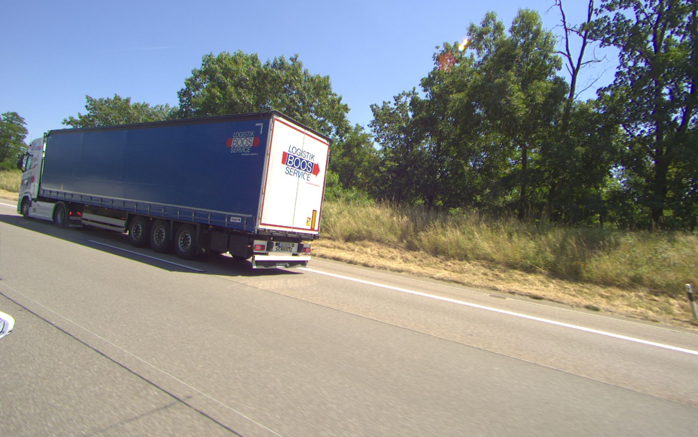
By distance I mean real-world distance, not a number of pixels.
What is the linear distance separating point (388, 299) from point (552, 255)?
29.1ft

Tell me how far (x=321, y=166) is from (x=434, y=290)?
16.9 ft

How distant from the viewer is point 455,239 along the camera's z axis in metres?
15.8

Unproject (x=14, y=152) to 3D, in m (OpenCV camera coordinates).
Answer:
(-74.49, -16.05, 79.51)

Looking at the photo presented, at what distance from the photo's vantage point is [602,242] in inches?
553

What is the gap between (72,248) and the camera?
32.4 ft

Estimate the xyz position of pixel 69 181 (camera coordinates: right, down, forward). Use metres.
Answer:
(-11.66, -1.85, 14.88)

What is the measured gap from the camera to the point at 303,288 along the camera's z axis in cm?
837

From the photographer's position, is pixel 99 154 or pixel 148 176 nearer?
pixel 148 176

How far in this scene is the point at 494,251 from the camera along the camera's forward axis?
1488cm

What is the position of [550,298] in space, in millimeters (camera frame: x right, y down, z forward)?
(6531, 2188, 11706)

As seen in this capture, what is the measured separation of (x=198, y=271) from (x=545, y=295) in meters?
10.7

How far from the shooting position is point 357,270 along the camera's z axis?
14333 millimetres

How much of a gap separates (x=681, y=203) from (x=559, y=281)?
9.45 m

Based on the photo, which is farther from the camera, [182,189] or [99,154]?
[99,154]

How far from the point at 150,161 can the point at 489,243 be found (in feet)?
43.5

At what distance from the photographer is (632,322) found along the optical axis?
9.97 m

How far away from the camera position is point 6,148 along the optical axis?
76.4m

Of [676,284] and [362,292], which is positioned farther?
[676,284]

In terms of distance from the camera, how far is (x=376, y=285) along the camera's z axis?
11.0 metres

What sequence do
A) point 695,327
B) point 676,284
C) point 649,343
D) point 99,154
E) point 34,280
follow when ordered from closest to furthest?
point 34,280 < point 649,343 < point 695,327 < point 676,284 < point 99,154

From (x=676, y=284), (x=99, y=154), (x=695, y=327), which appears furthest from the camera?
(x=99, y=154)

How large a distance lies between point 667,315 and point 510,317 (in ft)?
20.1
